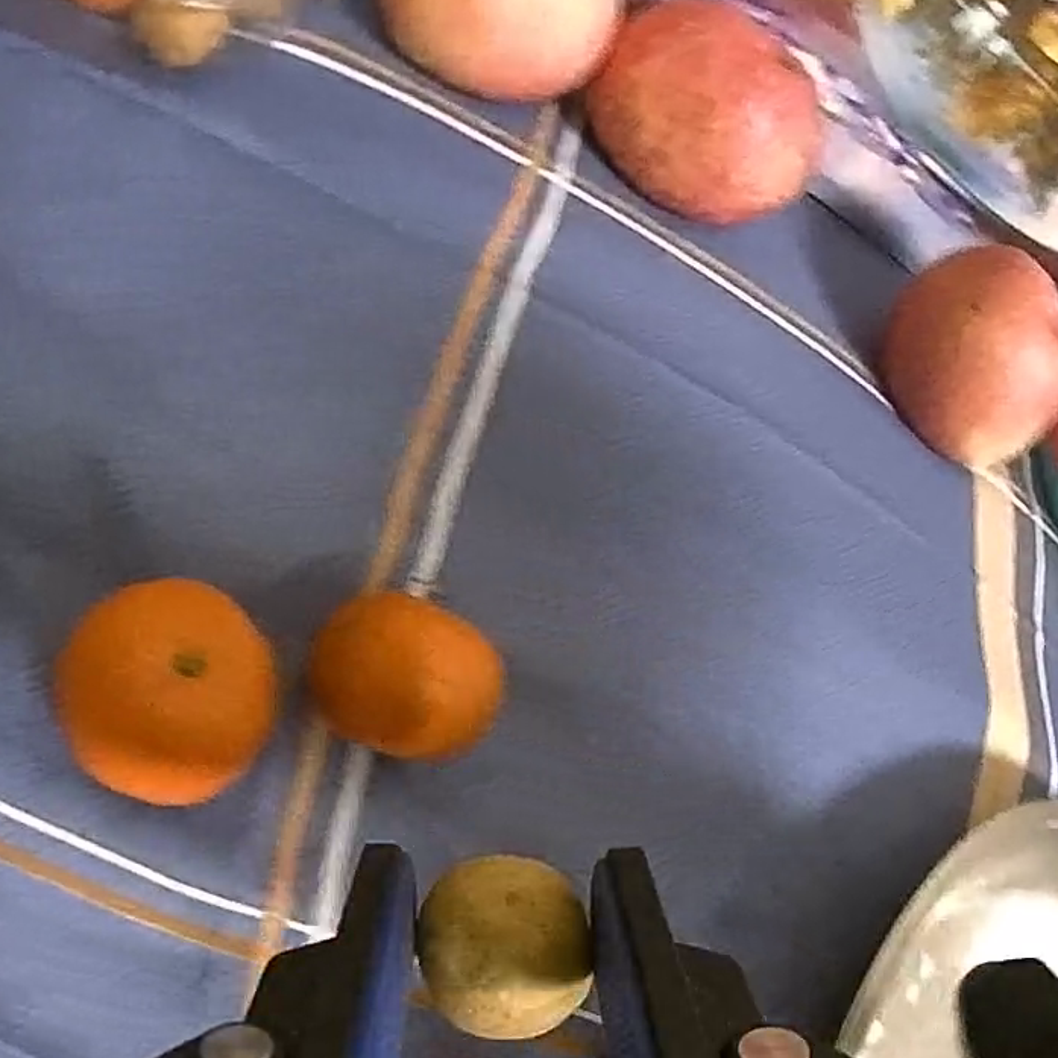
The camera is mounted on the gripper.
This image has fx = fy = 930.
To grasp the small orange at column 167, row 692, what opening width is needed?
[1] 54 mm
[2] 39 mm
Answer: [2]
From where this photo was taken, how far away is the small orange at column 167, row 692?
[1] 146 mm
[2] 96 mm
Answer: [1]
